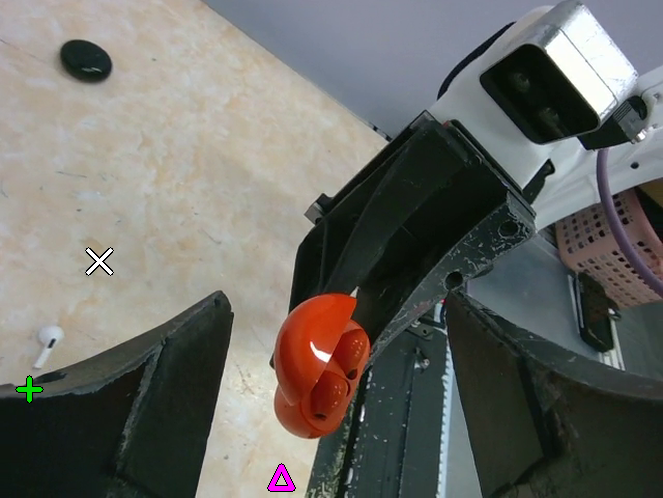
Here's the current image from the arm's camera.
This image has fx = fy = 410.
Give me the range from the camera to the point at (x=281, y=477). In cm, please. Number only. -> 36.9
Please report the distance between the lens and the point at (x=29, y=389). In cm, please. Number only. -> 6.1
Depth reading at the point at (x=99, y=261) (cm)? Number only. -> 36.4
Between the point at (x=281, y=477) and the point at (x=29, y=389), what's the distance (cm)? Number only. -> 36.1
